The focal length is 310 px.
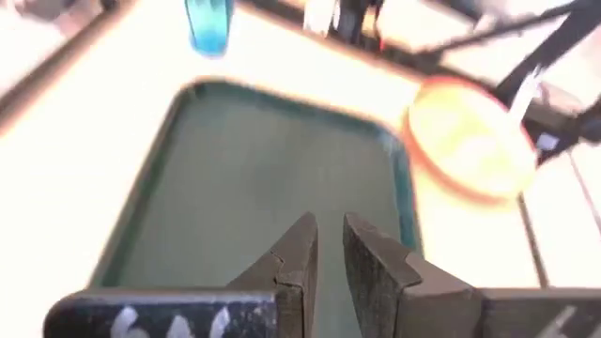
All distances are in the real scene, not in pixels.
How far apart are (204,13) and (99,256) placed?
0.38 m

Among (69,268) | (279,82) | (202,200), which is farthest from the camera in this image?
(279,82)

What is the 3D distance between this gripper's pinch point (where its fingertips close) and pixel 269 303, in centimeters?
7.6

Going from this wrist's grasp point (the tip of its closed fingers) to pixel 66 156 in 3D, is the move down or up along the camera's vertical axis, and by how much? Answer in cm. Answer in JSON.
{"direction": "up", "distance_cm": 3.8}

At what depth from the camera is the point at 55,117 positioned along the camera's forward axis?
389 mm

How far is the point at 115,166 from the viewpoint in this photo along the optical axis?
37.5 centimetres

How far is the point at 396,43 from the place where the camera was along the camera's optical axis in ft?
2.36

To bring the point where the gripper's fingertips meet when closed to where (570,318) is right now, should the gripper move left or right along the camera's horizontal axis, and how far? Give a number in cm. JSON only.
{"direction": "right", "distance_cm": 2.2}

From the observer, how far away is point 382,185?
460mm

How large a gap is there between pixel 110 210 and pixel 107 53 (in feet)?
0.94

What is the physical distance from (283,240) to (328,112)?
43.0cm

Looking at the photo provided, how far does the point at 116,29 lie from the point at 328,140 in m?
0.40

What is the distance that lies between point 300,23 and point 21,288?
25.22 inches

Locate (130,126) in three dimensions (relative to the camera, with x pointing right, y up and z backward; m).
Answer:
(-0.239, 0.064, -0.416)

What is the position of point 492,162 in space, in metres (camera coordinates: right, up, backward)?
(0.374, 0.019, -0.596)

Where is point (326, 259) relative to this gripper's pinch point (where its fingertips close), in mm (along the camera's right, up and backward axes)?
(18, -86, -257)

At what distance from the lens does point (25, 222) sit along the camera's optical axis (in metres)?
0.29

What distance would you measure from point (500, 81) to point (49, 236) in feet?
3.11

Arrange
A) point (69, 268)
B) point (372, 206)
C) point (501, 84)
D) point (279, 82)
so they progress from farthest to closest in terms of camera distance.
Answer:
point (501, 84), point (279, 82), point (372, 206), point (69, 268)

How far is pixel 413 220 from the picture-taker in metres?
0.42

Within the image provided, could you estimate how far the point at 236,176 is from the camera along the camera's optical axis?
0.39 m

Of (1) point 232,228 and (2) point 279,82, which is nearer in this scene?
(1) point 232,228

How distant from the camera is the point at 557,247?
1.765 feet

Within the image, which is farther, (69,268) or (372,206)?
(372,206)

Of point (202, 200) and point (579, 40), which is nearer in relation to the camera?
point (202, 200)

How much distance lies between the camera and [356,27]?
633mm

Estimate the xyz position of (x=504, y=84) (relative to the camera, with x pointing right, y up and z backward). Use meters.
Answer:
(0.468, 0.205, -0.699)
